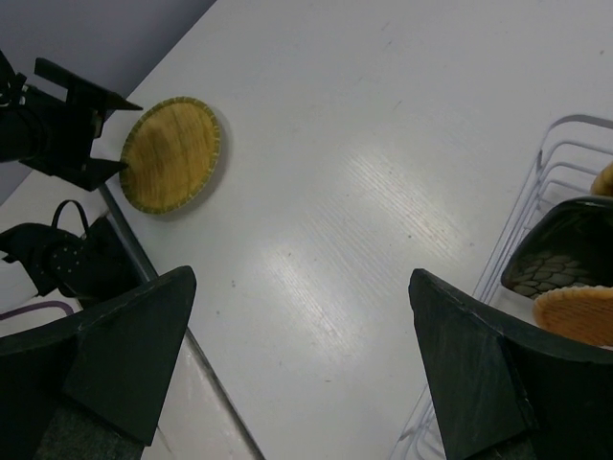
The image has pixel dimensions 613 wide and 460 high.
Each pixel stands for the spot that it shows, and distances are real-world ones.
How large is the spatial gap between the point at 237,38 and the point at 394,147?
31.3 centimetres

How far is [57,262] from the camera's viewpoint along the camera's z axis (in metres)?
0.425

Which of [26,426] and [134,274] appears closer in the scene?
[26,426]

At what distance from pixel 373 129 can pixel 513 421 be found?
1.350 feet

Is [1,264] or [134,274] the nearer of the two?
[1,264]

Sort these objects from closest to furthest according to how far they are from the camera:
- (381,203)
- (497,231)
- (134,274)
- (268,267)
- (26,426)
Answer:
1. (26,426)
2. (497,231)
3. (381,203)
4. (268,267)
5. (134,274)

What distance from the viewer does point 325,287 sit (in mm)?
427

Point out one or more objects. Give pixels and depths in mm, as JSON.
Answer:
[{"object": "dark plate", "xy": [561, 249], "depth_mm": 251}]

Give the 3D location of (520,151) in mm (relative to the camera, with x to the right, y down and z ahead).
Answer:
(212, -78, 384)

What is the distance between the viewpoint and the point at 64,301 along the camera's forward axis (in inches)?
22.18

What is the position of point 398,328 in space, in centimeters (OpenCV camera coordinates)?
(8.7, 10.3, 38.9)

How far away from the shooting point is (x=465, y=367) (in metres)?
0.092

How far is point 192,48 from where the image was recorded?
0.598 meters

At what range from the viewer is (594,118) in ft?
1.195

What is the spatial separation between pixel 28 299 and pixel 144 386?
40.8cm

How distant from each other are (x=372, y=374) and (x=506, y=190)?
0.233 meters

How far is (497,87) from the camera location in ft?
1.337

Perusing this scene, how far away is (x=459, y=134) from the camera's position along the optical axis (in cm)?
41.1
